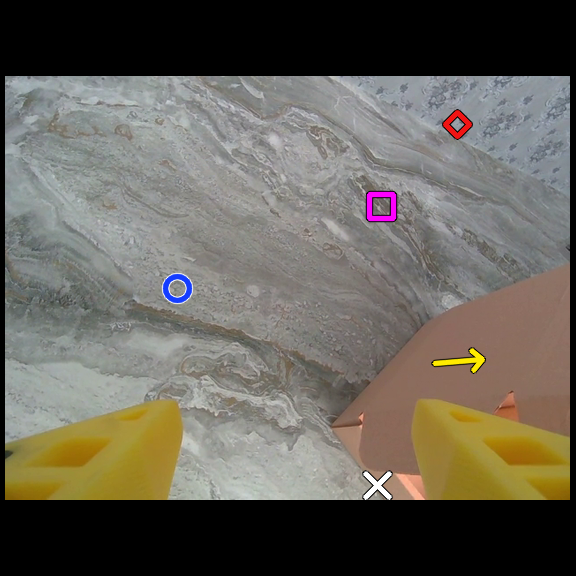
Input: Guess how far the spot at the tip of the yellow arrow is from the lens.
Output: Approx. 199 millimetres.
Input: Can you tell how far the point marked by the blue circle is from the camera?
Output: Approx. 246 millimetres.
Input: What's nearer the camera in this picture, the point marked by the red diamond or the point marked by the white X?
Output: The point marked by the white X.
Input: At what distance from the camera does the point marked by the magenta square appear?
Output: Approx. 383 millimetres.
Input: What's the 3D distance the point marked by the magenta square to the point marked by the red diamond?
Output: Approx. 281 millimetres.
